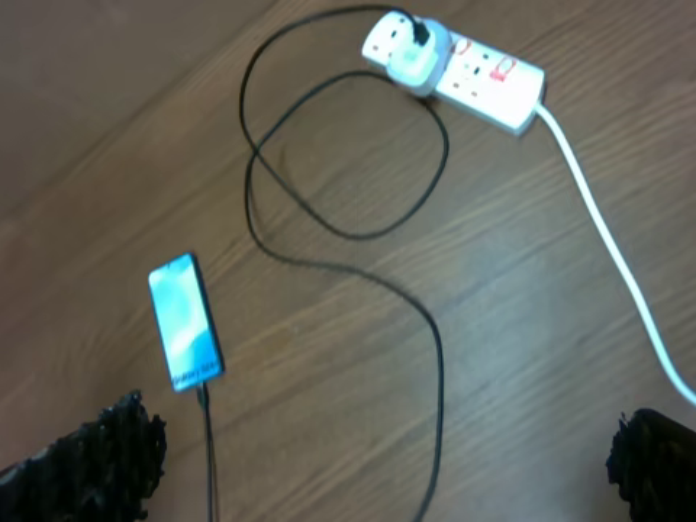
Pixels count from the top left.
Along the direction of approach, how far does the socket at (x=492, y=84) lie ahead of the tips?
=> about 17.0 inches
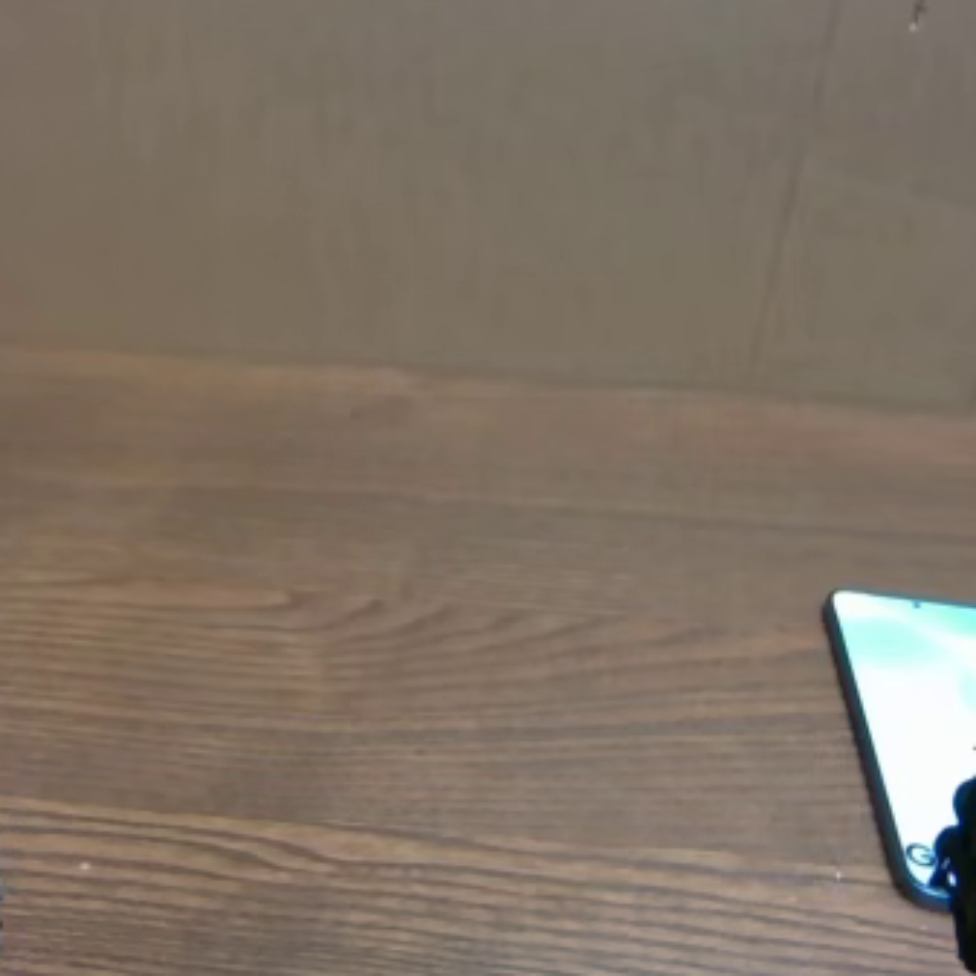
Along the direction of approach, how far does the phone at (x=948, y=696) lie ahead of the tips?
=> about 8.5 inches
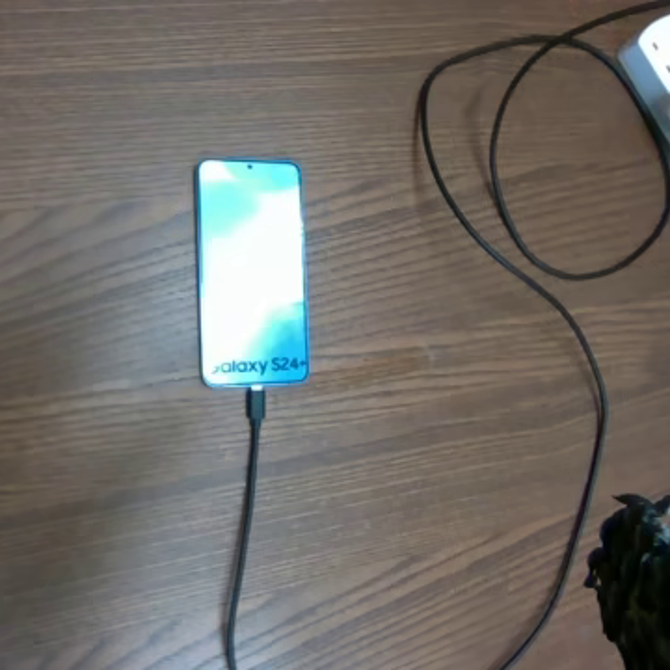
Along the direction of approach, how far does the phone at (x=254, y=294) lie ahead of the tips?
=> about 12.6 inches
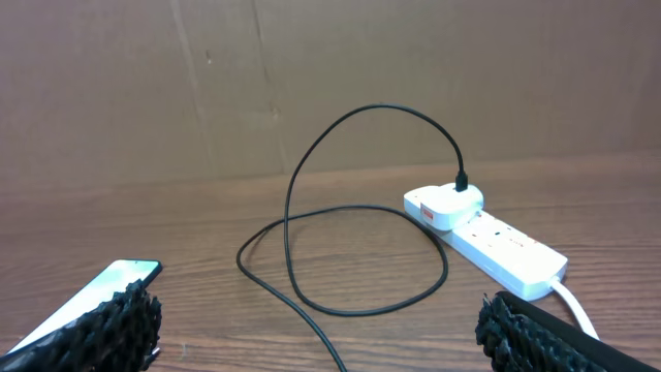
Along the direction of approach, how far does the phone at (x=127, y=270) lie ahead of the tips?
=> about 10.4 inches
